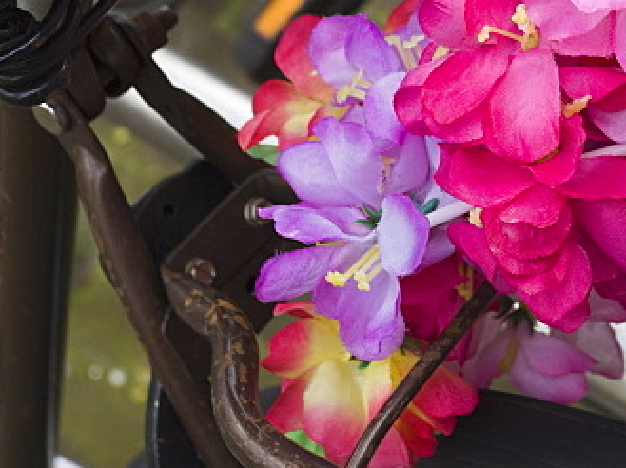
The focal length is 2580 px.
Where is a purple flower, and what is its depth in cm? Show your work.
Location: (356, 221)
Opposite edges: (349, 351), (352, 19)
Size in pixels = sqrt((352 - 349)^2 + (351 - 19)^2) = 332 px
Real size ≈ 10.9 cm
Distance from the camera = focal length * real size / size in pixels = 2580 * 10.9 / 332 = 84.7 cm
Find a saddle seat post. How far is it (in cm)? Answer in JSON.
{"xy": [27, 349], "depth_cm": 106.2}
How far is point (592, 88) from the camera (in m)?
0.786
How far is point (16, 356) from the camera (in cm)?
106.3
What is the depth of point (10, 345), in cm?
106.0
